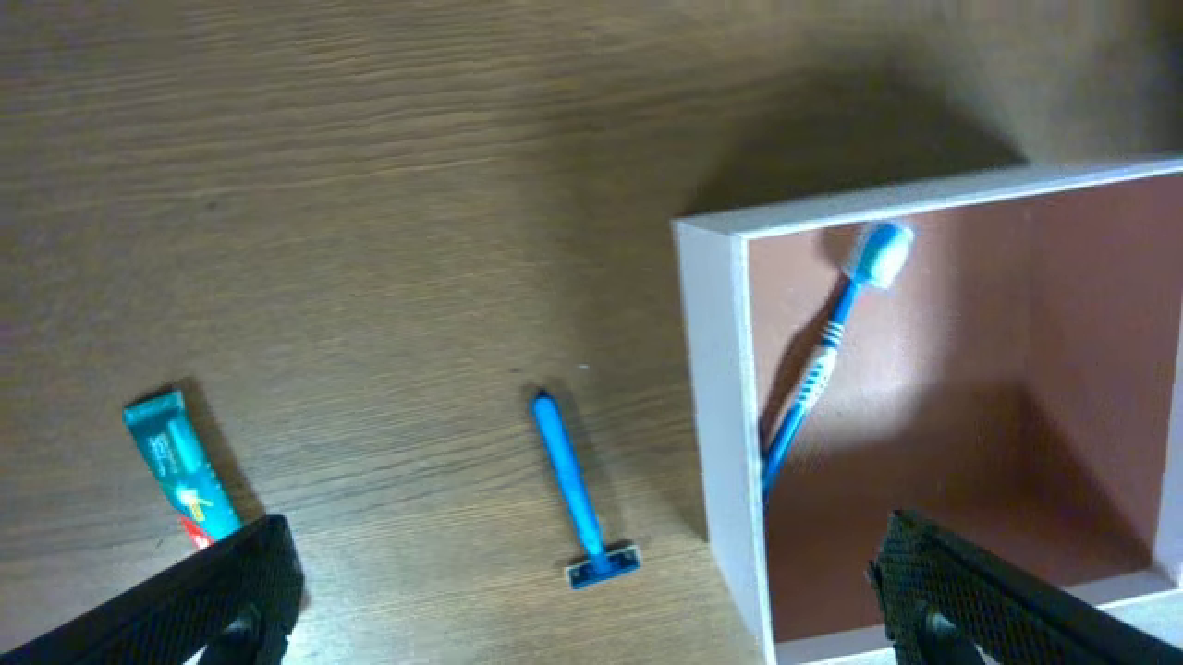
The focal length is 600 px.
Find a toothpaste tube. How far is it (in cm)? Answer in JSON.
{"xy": [154, 416], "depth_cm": 28.7}
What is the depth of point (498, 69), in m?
0.273
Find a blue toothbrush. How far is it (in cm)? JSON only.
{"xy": [877, 259], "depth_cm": 29.7}
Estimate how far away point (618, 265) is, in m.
0.300
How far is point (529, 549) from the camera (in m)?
0.334
